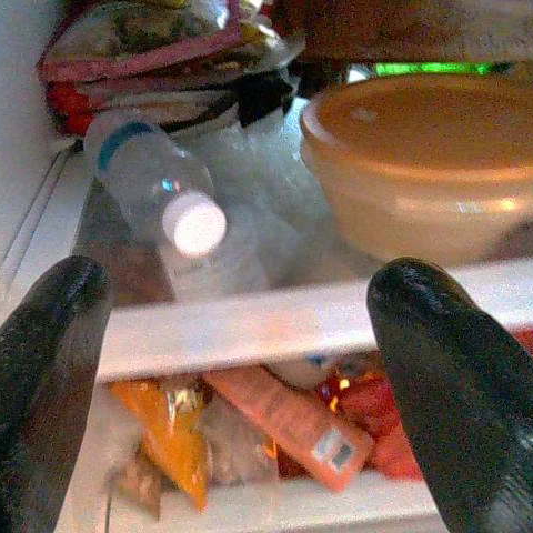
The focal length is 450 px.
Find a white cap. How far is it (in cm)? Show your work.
Pixel: (193, 221)
Edge pixels: (171, 200), (215, 245)
Size in pixels = sqrt((215 - 171)^2 + (245 - 200)^2) = 63 px
Real size ≈ 3.5 cm
Distance = focal length * real size / size in pixels = 450 * 3.5 / 63 = 25.0 cm
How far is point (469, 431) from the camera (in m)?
0.07
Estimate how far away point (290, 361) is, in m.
0.37
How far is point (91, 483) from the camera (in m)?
0.34
